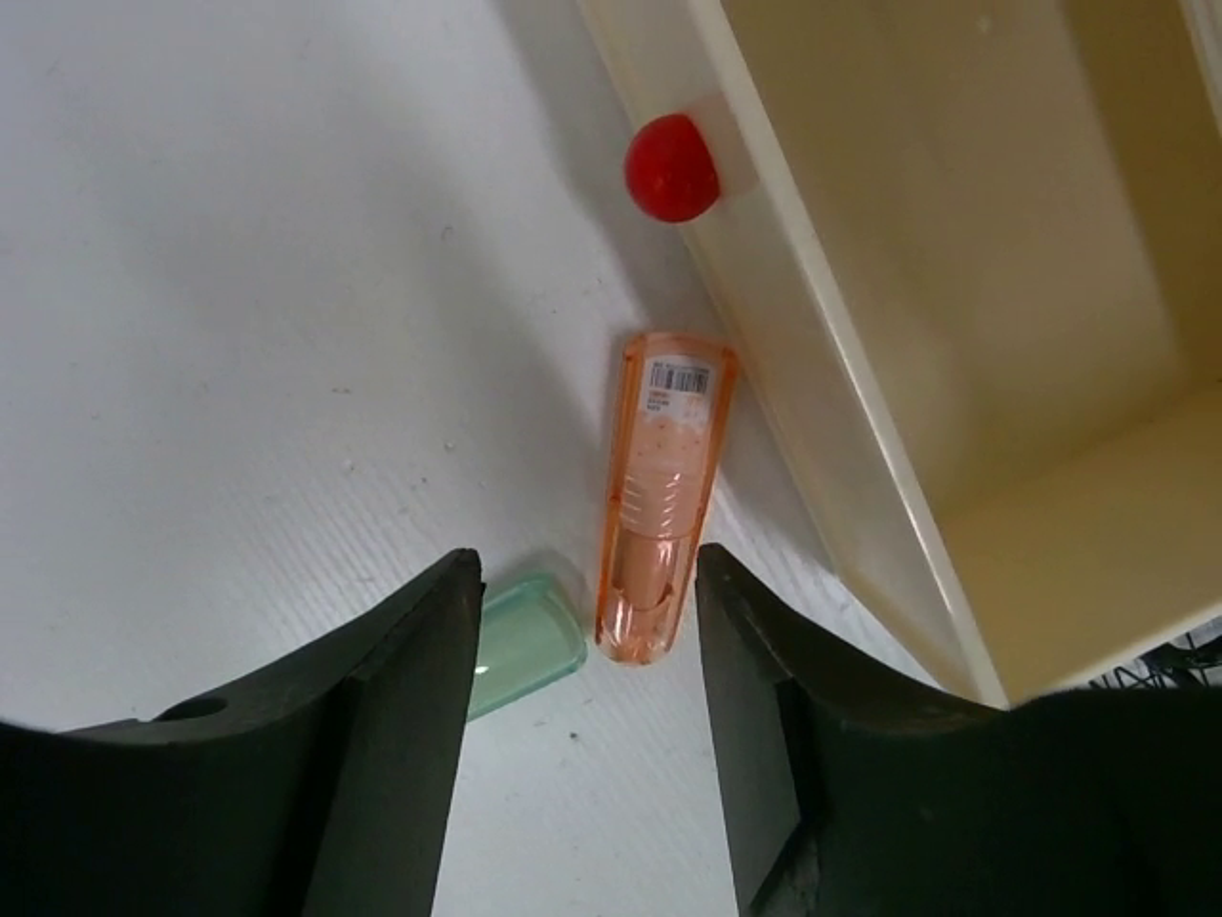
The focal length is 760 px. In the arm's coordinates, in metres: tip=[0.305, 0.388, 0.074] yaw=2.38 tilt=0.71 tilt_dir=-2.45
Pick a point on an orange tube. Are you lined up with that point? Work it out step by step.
Orange tube: pixel (659, 501)
Spot straight below the gripper: (577, 510)
Error right in the picture ≈ 0.019 m
Error up in the picture ≈ 0.004 m
Picture right, in the arm's axes = (cos(yaw), sin(yaw)) = (cos(2.38), sin(2.38)) = (-0.724, 0.690)
Picture up, in the arm's axes = (-sin(yaw), cos(yaw)) = (-0.690, -0.724)
Move = error right · picture right + error up · picture up = 0.019 · (-0.724, 0.690) + 0.004 · (-0.690, -0.724) = (-0.017, 0.010) m
Target = tip + move = (0.305, 0.388) + (-0.017, 0.010) = (0.288, 0.398) m
Distance to move = √((-0.017)² + 0.010²) = 0.01972 m
Lined up (within 0.02 m)? 0.01972 < 0.02, so yes
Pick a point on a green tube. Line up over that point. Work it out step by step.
Green tube: pixel (522, 631)
Spot straight below the gripper: (577, 510)
Error right in the picture ≈ -0.015 m
Error up in the picture ≈ -0.027 m
Picture right, in the arm's axes = (cos(yaw), sin(yaw)) = (cos(2.38), sin(2.38)) = (-0.724, 0.690)
Picture up, in the arm's axes = (-sin(yaw), cos(yaw)) = (-0.690, -0.724)
Move = error right · picture right + error up · picture up = -0.015 · (-0.724, 0.690) + (-0.027) · (-0.690, -0.724) = (0.029, 0.009) m
Target = tip + move = (0.305, 0.388) + (0.029, 0.009) = (0.334, 0.397) m
Distance to move = √(0.029² + 0.009²) = 0.030 m
Lined up already (within 0.02 m)? 0.030 ≥ 0.02, so no
